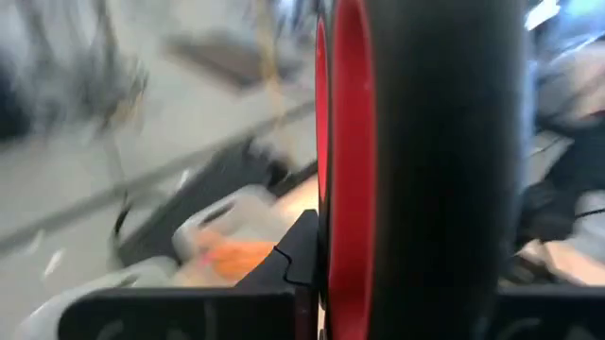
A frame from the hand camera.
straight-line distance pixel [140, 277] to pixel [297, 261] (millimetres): 369
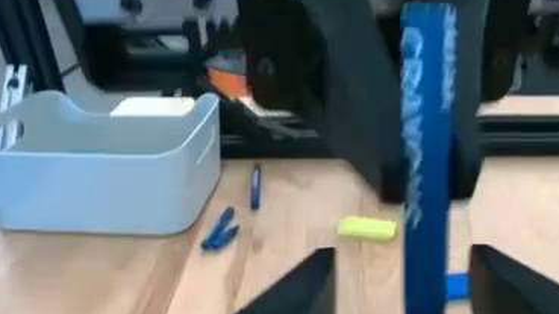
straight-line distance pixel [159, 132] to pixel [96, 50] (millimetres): 361
